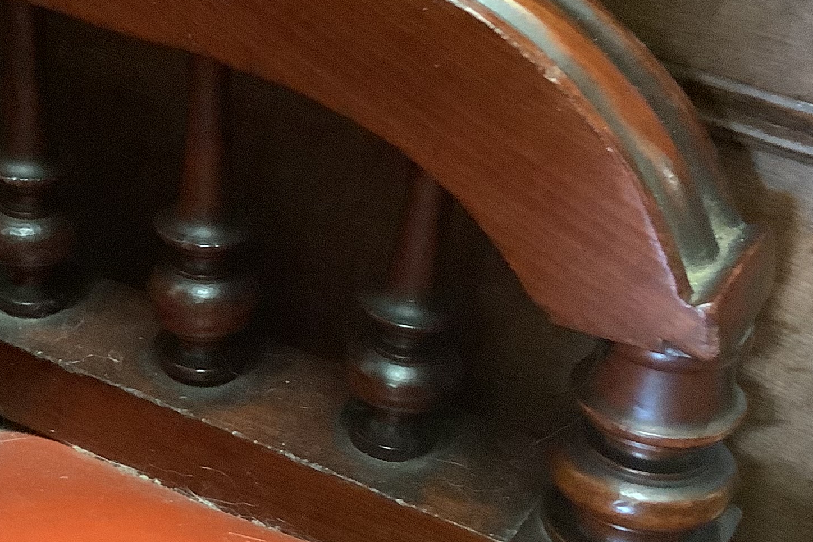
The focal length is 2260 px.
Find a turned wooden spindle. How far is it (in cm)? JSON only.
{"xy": [202, 251], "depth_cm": 87.7}
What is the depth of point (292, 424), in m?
0.888
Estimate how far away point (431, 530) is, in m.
0.839
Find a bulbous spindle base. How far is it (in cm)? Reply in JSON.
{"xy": [645, 462], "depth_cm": 77.1}
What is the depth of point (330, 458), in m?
0.868
